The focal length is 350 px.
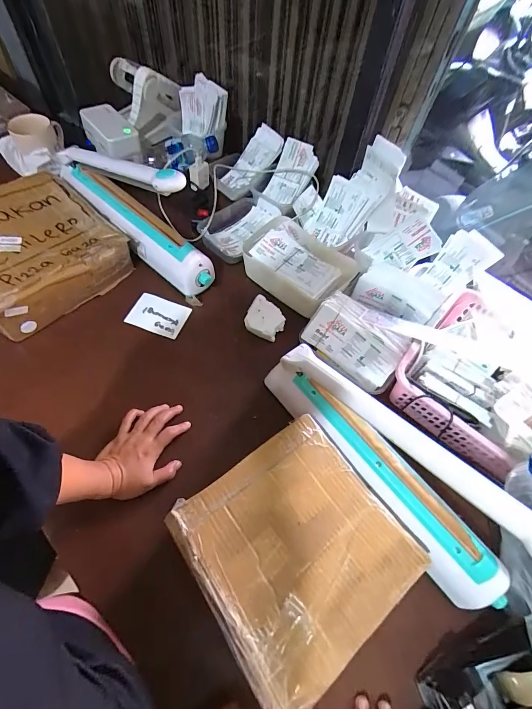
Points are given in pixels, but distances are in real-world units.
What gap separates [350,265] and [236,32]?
2.009ft

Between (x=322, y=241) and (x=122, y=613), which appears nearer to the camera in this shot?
(x=122, y=613)

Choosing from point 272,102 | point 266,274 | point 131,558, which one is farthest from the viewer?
point 272,102

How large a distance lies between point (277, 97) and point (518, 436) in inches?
33.86

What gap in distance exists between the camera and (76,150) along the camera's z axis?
65.9 cm

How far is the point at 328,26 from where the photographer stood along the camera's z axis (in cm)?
64.2

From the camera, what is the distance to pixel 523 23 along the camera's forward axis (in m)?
1.292

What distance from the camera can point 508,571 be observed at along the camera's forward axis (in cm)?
42.0

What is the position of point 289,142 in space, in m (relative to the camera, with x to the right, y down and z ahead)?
(0.052, -0.470, 0.772)

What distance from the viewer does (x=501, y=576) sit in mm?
412

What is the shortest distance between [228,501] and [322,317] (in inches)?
12.63

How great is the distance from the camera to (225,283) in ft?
2.321

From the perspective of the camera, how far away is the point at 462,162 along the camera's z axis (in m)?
1.668

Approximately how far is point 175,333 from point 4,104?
71.1cm

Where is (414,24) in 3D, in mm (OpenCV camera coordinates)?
(221, -490, 518)

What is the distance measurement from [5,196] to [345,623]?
83.7 cm

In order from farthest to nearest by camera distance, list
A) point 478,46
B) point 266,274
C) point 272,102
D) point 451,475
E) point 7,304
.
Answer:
1. point 478,46
2. point 272,102
3. point 266,274
4. point 7,304
5. point 451,475

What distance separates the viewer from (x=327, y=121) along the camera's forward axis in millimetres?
807

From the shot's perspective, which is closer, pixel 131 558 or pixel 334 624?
pixel 334 624

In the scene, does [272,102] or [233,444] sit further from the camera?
[272,102]

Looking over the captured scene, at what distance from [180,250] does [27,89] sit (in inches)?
48.10

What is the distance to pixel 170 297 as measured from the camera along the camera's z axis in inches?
26.91

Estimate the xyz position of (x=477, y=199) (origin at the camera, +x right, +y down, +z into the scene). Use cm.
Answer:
(78.8, -57.7, 130.0)
